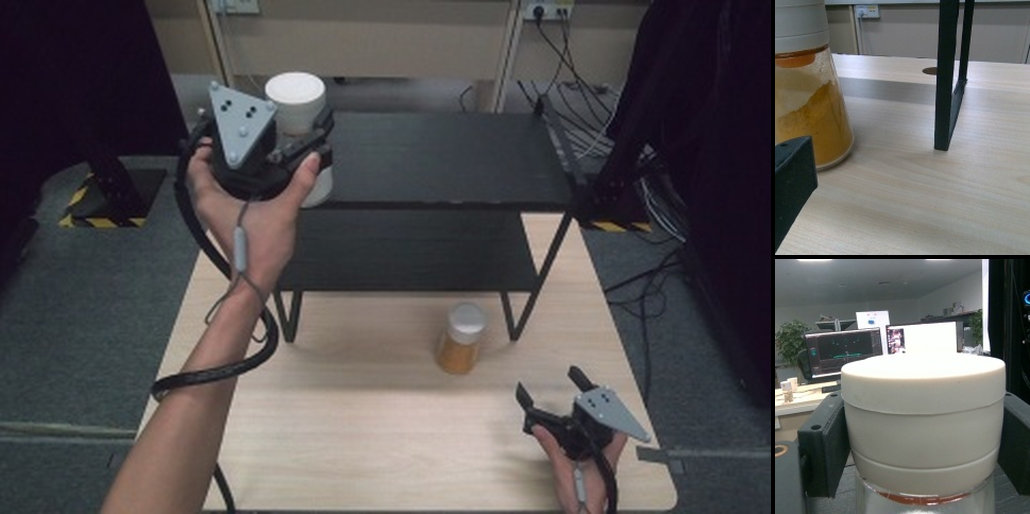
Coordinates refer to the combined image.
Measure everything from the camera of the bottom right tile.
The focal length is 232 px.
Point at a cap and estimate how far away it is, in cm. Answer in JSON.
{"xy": [922, 410], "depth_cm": 6.0}
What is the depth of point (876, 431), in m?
0.066
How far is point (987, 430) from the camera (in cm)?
6.8
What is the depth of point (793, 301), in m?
4.177
